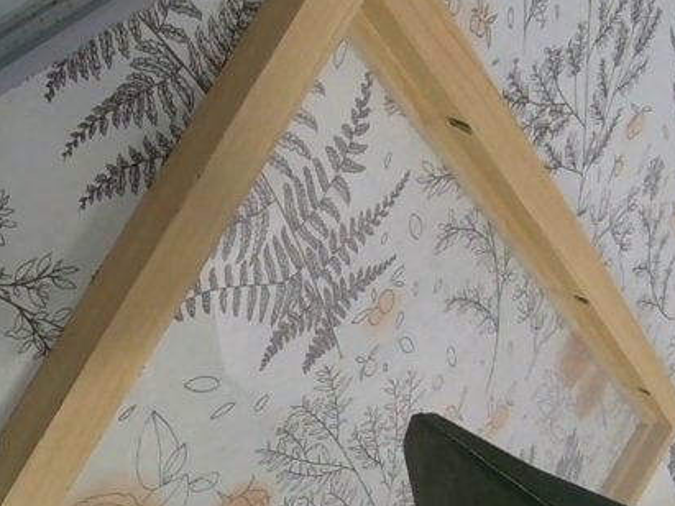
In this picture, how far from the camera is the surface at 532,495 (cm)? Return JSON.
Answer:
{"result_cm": 9.0}
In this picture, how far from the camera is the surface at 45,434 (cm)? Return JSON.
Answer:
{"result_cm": 15.4}
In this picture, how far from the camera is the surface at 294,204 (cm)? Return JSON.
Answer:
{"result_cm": 20.3}
